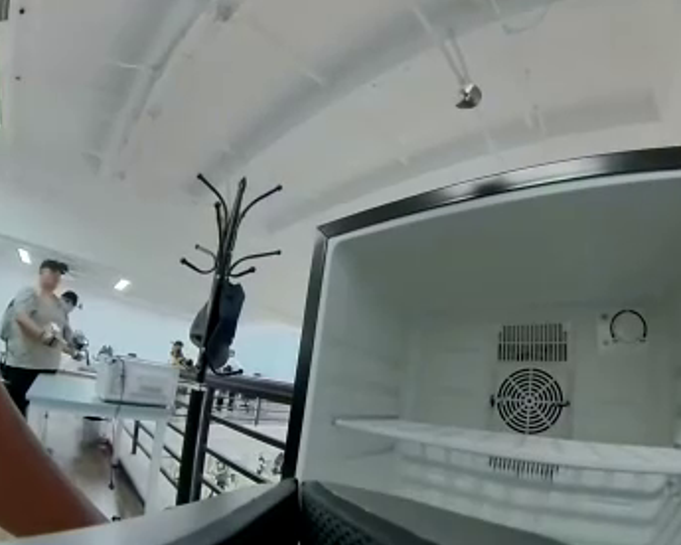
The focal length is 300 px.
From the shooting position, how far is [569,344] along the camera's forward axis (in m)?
0.330

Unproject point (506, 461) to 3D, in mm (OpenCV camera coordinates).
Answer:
(232, 240, 330)

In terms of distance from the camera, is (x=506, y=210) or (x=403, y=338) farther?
(x=403, y=338)

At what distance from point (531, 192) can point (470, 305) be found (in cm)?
21.9

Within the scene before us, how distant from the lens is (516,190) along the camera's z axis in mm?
269

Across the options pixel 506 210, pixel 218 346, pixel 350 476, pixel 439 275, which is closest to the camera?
pixel 506 210

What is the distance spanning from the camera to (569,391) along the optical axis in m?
0.304

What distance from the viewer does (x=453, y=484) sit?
0.354 metres

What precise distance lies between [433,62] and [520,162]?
167.3 centimetres

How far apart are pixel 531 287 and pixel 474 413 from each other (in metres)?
0.183

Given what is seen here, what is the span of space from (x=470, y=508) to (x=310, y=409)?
0.275 metres

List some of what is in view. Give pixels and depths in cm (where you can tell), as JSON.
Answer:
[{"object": "coat stand", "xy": [226, 255]}, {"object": "fan grille", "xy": [528, 399], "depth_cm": 33.2}]

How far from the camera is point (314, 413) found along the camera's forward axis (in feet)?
1.060

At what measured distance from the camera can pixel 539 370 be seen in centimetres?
34.0

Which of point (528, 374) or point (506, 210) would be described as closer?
point (506, 210)

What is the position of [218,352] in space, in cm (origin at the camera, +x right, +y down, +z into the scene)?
(-54.1, 34.7, 121.0)

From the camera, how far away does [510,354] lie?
1.231 ft

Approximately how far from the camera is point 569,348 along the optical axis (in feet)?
1.077
